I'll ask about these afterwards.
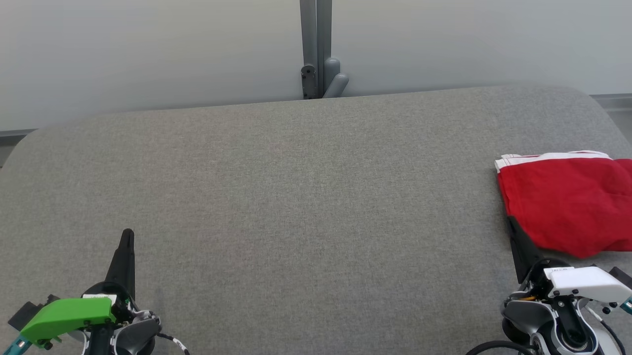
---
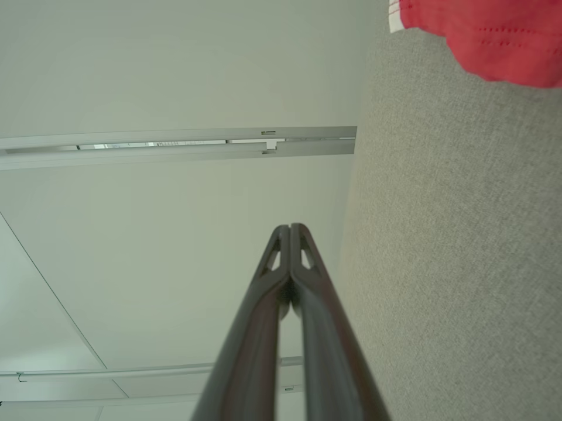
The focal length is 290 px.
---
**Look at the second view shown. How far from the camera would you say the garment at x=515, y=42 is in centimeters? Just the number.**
10.3

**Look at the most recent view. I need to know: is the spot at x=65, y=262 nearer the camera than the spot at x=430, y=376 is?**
No

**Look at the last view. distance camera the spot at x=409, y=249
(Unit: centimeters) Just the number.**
25.0

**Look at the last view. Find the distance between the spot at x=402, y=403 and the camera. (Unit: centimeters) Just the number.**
27.8

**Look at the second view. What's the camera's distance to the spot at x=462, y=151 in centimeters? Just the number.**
18.0

